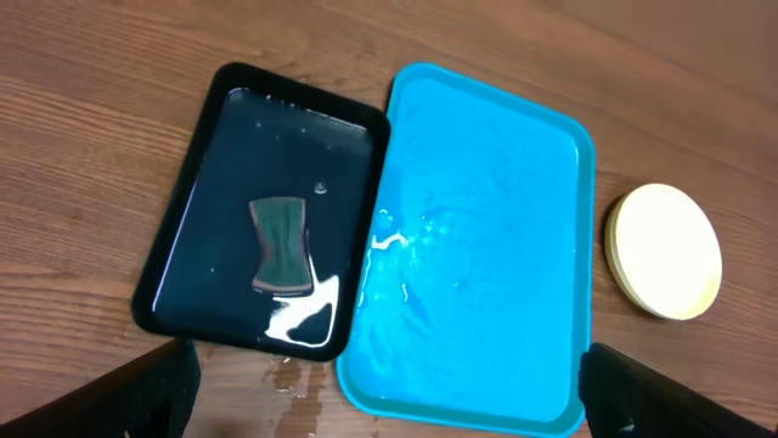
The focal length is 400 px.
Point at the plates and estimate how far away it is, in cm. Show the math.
Position in the image: (661, 253)
Edges: (633, 191), (695, 316)
Span in the image = √((695 - 633)² + (316 - 191)²) = 140 px
Physical span ≈ 18.7 cm
Distance = focal length · physical span / span in the image = 400 · 18.7 / 140 = 53.4 cm
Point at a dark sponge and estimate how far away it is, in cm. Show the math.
Position in the image: (283, 247)
Edges: (279, 197), (283, 295)
Span in the image = √((283 - 279)² + (295 - 197)²) = 98 px
Physical span ≈ 9.8 cm
Distance = focal length · physical span / span in the image = 400 · 9.8 / 98 = 40.0 cm
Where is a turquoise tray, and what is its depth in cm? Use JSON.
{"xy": [486, 243], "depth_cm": 47.7}
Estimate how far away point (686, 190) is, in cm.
61.1
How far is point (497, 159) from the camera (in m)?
0.51
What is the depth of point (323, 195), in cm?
42.6
